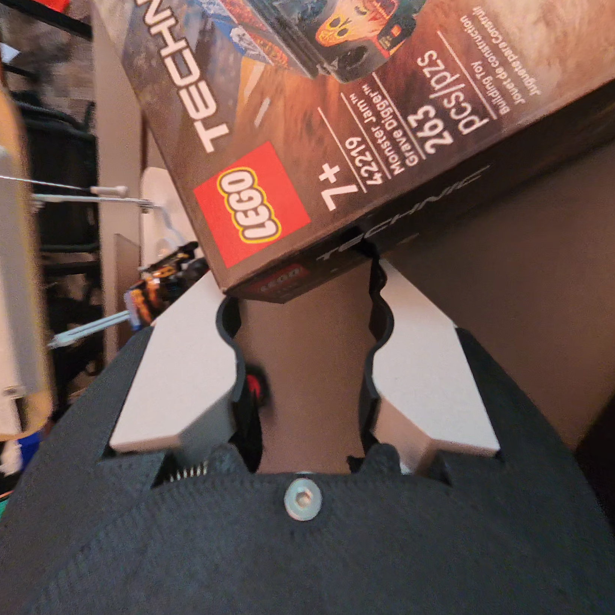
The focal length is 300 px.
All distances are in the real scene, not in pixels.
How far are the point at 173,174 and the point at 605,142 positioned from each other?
0.614 feet

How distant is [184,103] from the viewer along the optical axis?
0.326ft

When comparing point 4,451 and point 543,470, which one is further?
point 4,451

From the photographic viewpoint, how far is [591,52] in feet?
0.233

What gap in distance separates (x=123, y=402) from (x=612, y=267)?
0.687 ft

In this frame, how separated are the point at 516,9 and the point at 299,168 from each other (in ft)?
0.227

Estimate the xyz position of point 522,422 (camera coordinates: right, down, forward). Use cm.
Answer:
(4.6, 2.4, 6.7)

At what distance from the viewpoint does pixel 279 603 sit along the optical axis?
0.138ft

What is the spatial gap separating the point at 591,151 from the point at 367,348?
17.2 cm

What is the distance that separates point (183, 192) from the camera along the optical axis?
0.327ft

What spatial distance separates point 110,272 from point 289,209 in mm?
586

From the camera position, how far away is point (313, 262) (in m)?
0.106

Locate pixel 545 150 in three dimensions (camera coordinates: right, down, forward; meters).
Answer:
(0.081, -0.054, 0.101)

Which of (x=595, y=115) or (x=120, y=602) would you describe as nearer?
(x=120, y=602)

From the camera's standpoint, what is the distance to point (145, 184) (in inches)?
15.97

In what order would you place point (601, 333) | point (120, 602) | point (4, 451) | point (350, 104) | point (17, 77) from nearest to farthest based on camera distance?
point (120, 602)
point (350, 104)
point (601, 333)
point (4, 451)
point (17, 77)

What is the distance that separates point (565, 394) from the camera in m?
0.171

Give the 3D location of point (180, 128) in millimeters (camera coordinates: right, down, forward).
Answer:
(-43, -62, 100)

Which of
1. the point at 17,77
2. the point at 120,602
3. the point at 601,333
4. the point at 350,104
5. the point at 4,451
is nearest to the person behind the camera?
the point at 120,602

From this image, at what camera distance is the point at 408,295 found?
0.104 m

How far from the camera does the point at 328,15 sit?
0.284 feet

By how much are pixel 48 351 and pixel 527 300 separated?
0.391 meters

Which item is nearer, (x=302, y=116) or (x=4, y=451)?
(x=302, y=116)
